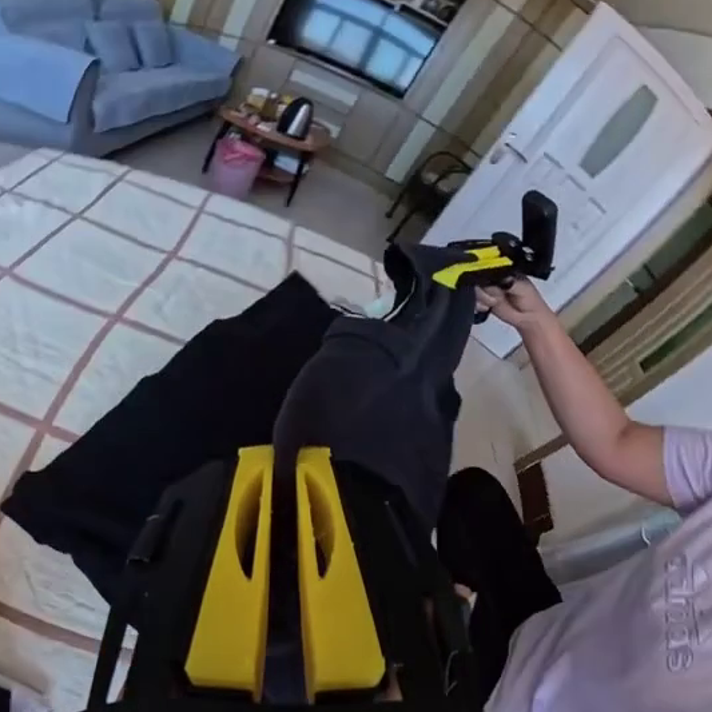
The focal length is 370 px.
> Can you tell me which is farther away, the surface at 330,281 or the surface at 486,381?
the surface at 486,381
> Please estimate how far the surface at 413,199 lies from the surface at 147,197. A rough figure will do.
249cm
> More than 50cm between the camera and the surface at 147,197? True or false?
true
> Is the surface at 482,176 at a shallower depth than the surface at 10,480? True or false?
false
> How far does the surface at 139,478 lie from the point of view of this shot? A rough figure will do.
31cm
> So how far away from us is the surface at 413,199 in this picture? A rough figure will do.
284cm
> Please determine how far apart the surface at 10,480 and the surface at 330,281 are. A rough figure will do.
62cm
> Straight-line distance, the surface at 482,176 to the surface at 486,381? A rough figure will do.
118cm
